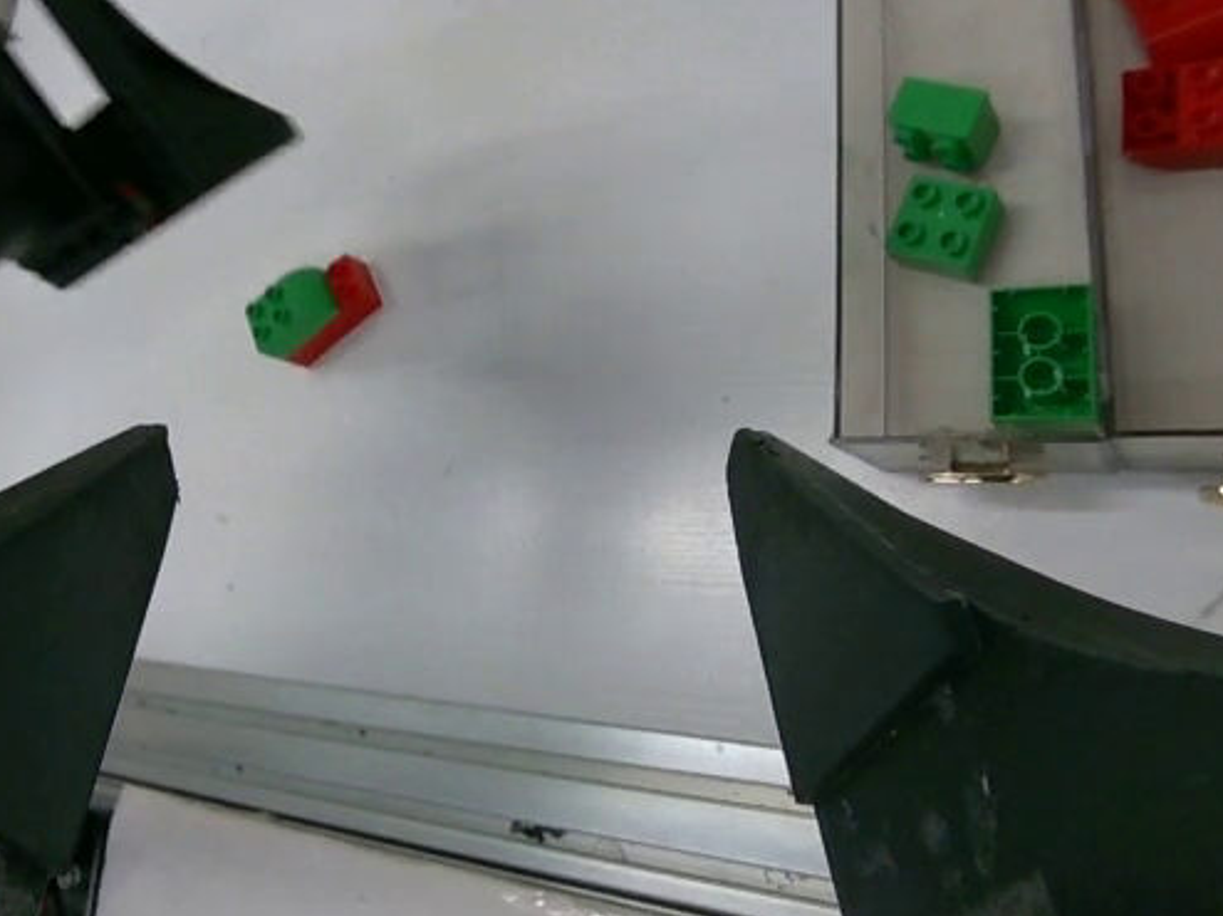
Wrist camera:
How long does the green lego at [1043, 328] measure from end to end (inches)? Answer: close to 1.9 inches
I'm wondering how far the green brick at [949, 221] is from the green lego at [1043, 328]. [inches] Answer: Close to 2.0 inches.
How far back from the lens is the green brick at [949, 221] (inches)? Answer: It's roughly 14.2 inches from the lens.
